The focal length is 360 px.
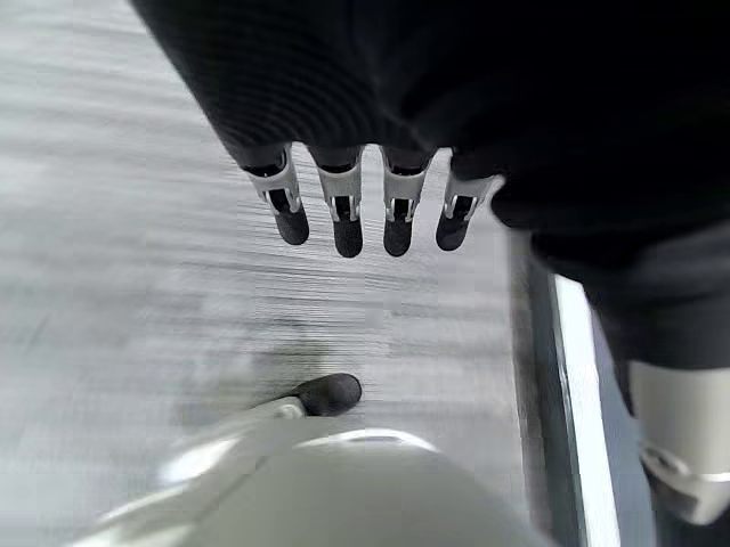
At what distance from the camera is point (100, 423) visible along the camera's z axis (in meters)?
0.50

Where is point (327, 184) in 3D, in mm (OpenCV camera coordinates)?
(-18, -43, 139)

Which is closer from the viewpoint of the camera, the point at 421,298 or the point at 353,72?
the point at 353,72

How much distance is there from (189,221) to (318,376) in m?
0.33

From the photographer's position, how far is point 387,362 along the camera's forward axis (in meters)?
0.56

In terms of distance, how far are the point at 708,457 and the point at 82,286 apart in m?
0.69

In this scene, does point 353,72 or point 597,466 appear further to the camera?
point 597,466

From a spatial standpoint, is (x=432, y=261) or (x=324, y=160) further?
(x=432, y=261)

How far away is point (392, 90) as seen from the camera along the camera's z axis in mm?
61

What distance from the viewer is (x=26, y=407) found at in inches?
19.44

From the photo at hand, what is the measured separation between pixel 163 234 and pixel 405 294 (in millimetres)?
404

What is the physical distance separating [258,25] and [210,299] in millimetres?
560

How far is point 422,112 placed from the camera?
63 mm

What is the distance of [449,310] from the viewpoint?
23.51 inches

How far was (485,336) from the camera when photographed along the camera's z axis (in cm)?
59.2

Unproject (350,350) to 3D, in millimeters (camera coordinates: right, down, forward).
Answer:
(-35, 89, 563)

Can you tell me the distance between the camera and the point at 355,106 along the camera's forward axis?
0.07 metres
